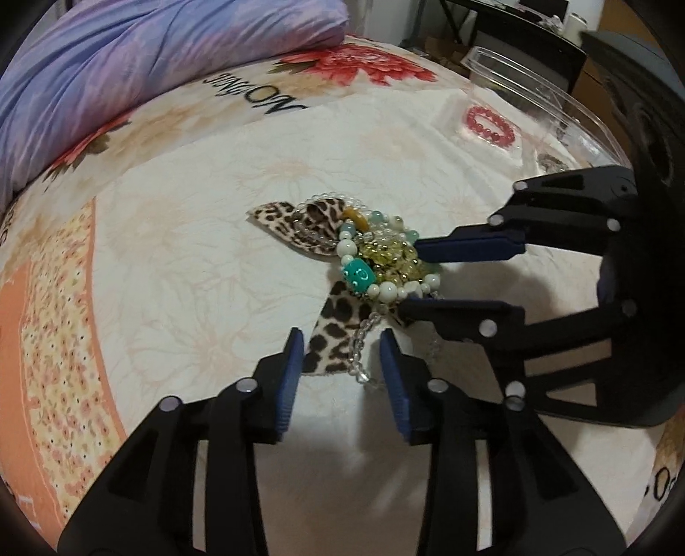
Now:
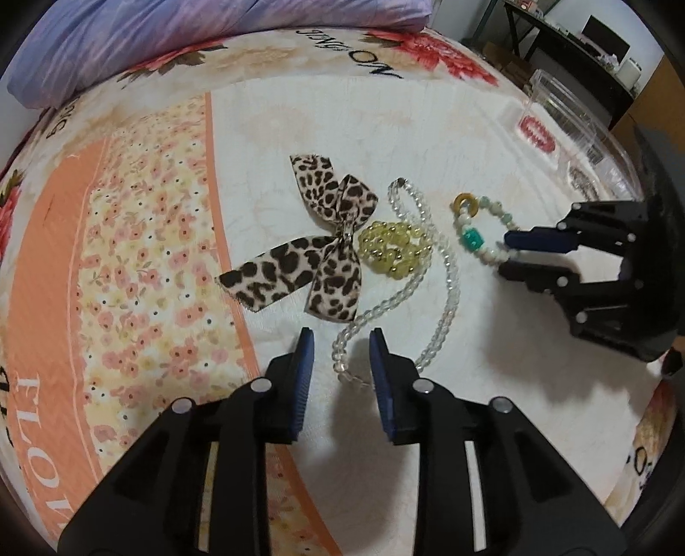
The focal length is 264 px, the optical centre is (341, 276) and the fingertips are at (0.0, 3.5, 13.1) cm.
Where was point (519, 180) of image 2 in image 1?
[471, 202]
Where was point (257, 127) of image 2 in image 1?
[127, 239]
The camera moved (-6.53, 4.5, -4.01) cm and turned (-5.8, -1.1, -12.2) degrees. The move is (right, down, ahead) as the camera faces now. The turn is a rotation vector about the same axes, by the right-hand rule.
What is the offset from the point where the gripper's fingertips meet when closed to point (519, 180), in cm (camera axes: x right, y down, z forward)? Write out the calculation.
In image 1: (471, 202)
Lens distortion: too large to triangulate
Depth by eye ≈ 20.3 cm
Right of the camera ≈ 17.6 cm
Down from the camera ≈ -9.4 cm
Offset = (right, down, depth) - fingertips = (17.6, -9.4, 20.3) - (0.0, 3.5, 13.1) = (17.6, -12.9, 7.2) cm
Would the fingertips close on that exact spot? no
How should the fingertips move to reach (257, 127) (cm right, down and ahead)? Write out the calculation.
In image 1: (127, 239)
Lens distortion: too large to triangulate
Depth by eye ≈ 16.8 cm
Right of the camera ≈ -6.2 cm
Down from the camera ≈ -11.1 cm
Offset = (right, down, depth) - fingertips = (-6.2, -11.1, 16.8) - (0.0, 3.5, 13.1) = (-6.2, -14.6, 3.7) cm
Would the fingertips close on that exact spot? no
